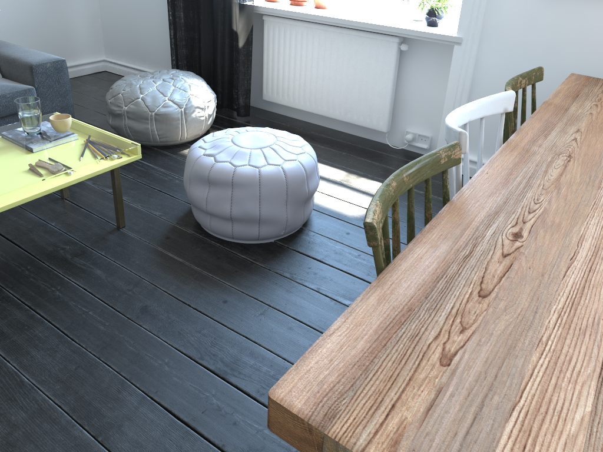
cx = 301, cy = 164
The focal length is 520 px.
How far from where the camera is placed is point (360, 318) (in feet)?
2.61

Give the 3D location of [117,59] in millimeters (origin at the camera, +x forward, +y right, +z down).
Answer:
(4517, -1603, -911)

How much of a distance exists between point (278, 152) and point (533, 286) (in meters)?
1.45

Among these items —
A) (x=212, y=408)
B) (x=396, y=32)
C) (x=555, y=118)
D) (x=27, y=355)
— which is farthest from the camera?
(x=396, y=32)

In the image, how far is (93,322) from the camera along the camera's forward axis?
177cm

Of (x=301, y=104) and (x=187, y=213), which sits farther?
(x=301, y=104)

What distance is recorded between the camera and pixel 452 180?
1.38 meters

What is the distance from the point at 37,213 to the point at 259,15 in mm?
2001

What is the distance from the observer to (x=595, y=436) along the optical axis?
632 mm

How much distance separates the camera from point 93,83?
426 centimetres

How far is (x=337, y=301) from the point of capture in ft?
6.33

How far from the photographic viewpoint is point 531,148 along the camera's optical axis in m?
1.48

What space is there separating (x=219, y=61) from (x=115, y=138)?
8.30m

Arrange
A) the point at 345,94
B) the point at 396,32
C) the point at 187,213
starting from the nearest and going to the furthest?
the point at 187,213
the point at 396,32
the point at 345,94

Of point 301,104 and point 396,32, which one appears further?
point 301,104

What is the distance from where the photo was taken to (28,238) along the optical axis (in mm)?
2200

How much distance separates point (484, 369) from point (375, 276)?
1364 mm

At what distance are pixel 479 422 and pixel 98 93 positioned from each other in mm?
3950

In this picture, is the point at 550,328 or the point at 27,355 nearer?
the point at 550,328

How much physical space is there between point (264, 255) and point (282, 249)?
9 centimetres

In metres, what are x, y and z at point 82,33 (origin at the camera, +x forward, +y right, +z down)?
(4.37, -1.85, -1.10)

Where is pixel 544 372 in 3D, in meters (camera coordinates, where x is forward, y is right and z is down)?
(0.72, 0.34, 0.29)

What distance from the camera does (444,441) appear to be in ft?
2.02
